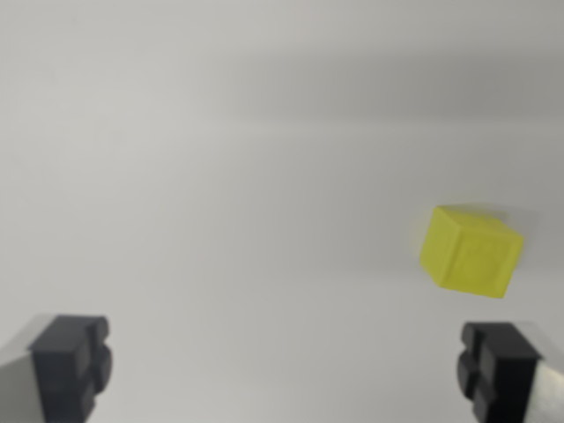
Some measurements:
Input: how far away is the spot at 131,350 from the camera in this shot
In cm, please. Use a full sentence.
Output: Along the camera's viewing axis, the spot at 131,350 is 43.1 cm out.
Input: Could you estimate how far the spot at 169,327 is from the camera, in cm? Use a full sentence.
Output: From the viewpoint of this photo, the spot at 169,327 is 42.4 cm away.
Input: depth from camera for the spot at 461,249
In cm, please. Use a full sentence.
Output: Seen from the camera, the spot at 461,249 lies at a depth of 35.0 cm.
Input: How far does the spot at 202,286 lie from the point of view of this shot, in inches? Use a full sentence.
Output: The distance between the lens and the spot at 202,286 is 16.2 in.
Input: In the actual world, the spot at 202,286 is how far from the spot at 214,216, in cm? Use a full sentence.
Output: As the crow flies, the spot at 202,286 to the spot at 214,216 is 7.0 cm.
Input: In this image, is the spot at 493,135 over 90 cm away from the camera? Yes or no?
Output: No.
